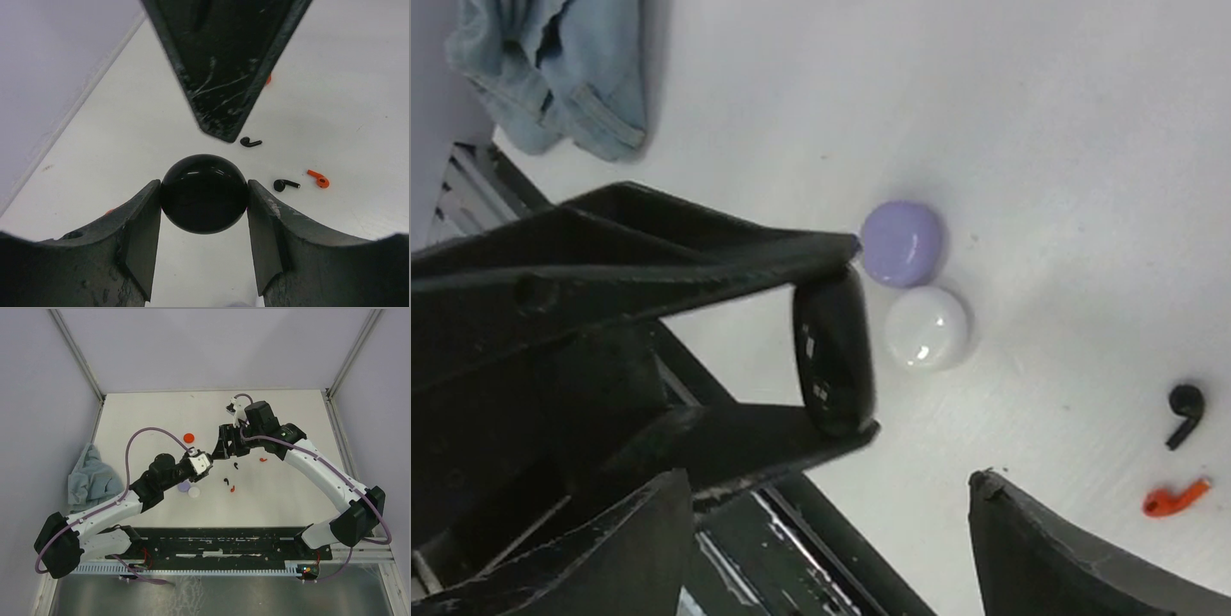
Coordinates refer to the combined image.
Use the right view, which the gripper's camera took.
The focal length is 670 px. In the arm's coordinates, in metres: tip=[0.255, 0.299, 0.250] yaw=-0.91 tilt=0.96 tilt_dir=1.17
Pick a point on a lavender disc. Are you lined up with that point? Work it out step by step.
Lavender disc: pixel (902, 241)
Going straight down, the gripper lands at: (1093, 405)
Gap right in the picture ≈ -0.101 m
Gap up in the picture ≈ 0.089 m
Picture right, in the arm's axes = (cos(yaw), sin(yaw)) = (cos(-0.91), sin(-0.91)) = (0.614, -0.790)
Picture up, in the arm's axes = (-sin(yaw), cos(yaw)) = (0.790, 0.614)
Move = gap right × picture right + gap up × picture up = -0.101 × (0.614, -0.790) + 0.089 × (0.790, 0.614) = (0.008, 0.134) m
New position = tip + move = (0.255, 0.299) + (0.008, 0.134) = (0.263, 0.433) m
Distance to move = √(0.008² + 0.134²) = 0.134 m
Lined up (within 0.02 m)? 0.134 ≥ 0.02, so no
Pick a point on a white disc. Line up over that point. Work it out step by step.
White disc: pixel (928, 327)
Going straight down, the gripper lands at: (1093, 405)
Gap right in the picture ≈ -0.085 m
Gap up in the picture ≈ 0.041 m
Picture right, in the arm's axes = (cos(yaw), sin(yaw)) = (cos(-0.91), sin(-0.91)) = (0.614, -0.790)
Picture up, in the arm's axes = (-sin(yaw), cos(yaw)) = (0.790, 0.614)
Move = gap right × picture right + gap up × picture up = -0.085 × (0.614, -0.790) + 0.041 × (0.790, 0.614) = (-0.020, 0.092) m
New position = tip + move = (0.255, 0.299) + (-0.020, 0.092) = (0.235, 0.391) m
Distance to move = √((-0.020)² + 0.092²) = 0.094 m
Lined up before moving (within 0.02 m)? 0.094 ≥ 0.02, so no
